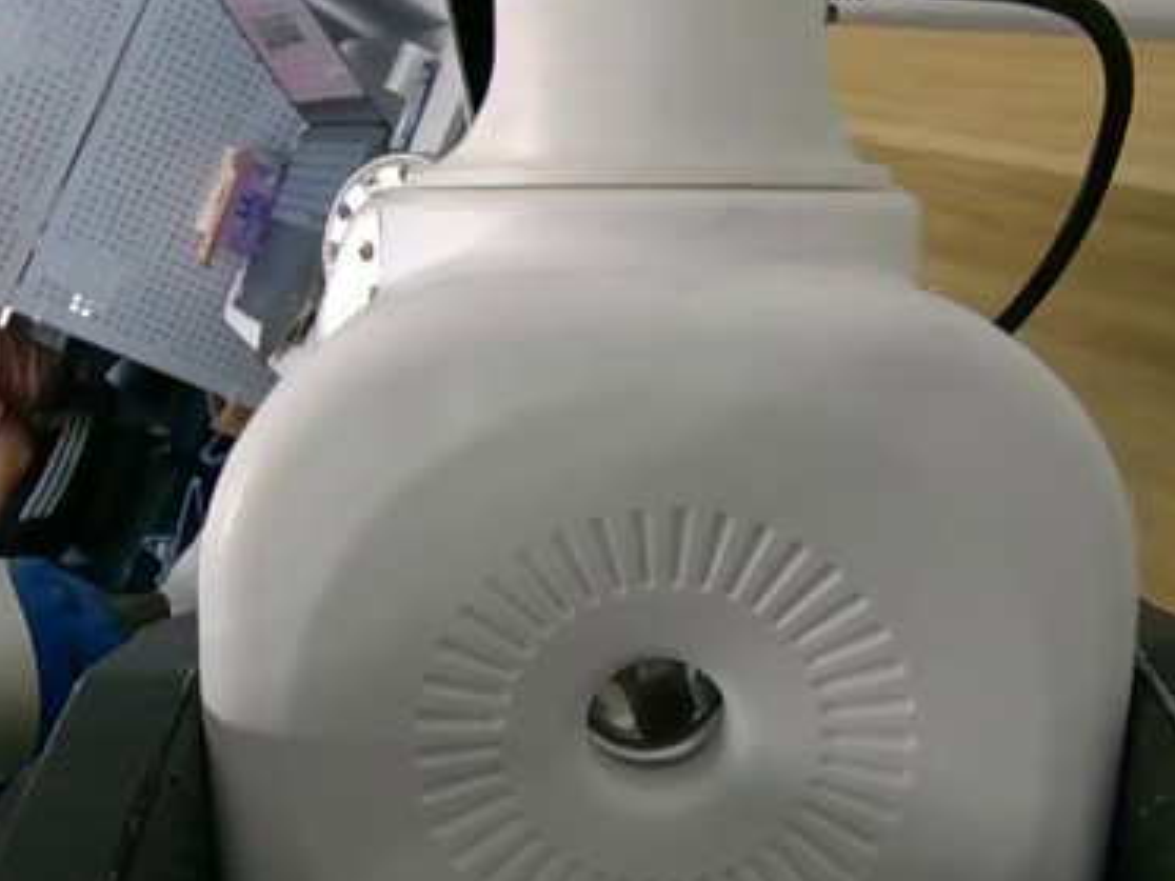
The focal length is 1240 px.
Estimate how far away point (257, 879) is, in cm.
7.5
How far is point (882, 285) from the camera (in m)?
0.07
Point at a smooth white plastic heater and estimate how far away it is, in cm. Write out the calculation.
Position in the image: (668, 658)
Endpoints: (206, 554), (1132, 554)
Span in the image = 1132 - 206 = 926 px
True span ≈ 5.5 cm
Depth = focal length * true span / span in the image = 1240 * 5.5 / 926 = 7.4 cm
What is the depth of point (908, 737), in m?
0.07
